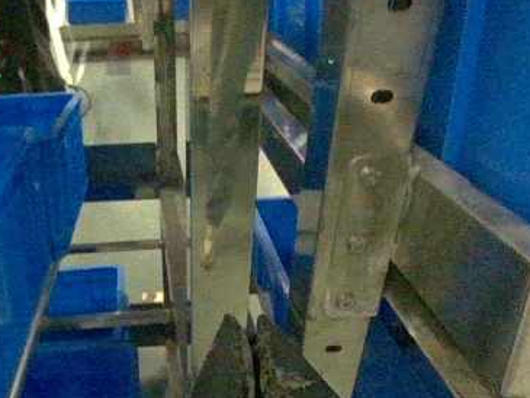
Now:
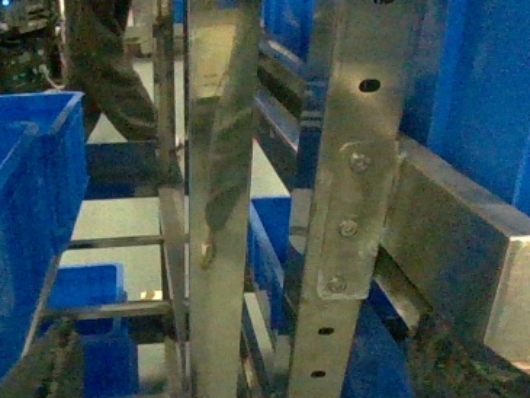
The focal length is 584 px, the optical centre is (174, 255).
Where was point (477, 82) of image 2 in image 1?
[496, 93]
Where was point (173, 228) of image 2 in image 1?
[174, 232]
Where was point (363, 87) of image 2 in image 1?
[375, 98]
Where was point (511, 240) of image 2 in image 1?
out of view
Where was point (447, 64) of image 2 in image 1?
[464, 73]
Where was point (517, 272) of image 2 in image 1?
out of view
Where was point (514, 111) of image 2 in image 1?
out of view
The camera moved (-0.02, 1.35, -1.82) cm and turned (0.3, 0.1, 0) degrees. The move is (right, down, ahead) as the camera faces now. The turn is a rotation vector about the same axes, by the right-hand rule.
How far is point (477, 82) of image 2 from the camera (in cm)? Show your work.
Match in image 1: (496, 93)
Lens distortion: small
Without the rotation = (496, 93) rotated by (-0.3, -0.1, 0) degrees = (494, 96)
Disparity in x = 494 - 477 = 17 px
Pixels from centre = 494 - 174 = 320 px
Depth = (focal length · move right - pixels from centre · move ahead) / disparity = (584 · (-0.02) - 320 · (-1.82)) / 17 = (-11.68 - (-582.4)) / 17 = 570.72 / 17 = 33.6 cm
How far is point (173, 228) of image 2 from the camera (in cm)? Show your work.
Match in image 1: (174, 232)
Lens distortion: small
Without the rotation = (174, 232) rotated by (-0.3, -0.1, 0) degrees = (173, 235)
Disparity in y = 235 - 228 = 7 px, too small to triangulate
Estimated depth ≈ 96.7 cm
